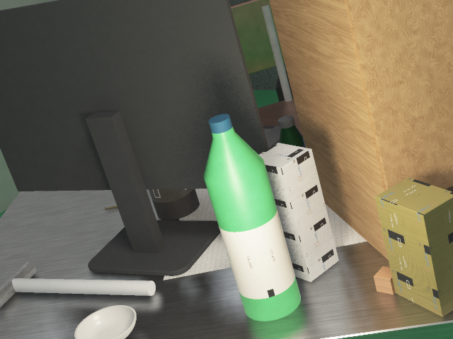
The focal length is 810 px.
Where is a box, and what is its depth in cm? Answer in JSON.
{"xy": [420, 242], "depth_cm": 105.9}
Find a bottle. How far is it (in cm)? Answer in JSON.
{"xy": [250, 224], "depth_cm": 112.3}
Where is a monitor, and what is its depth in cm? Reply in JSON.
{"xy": [124, 111], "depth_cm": 135.7}
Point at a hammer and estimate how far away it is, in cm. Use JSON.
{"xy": [71, 285], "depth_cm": 140.1}
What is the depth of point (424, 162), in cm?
115.2
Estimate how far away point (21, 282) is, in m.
1.46
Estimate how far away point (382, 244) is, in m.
1.25
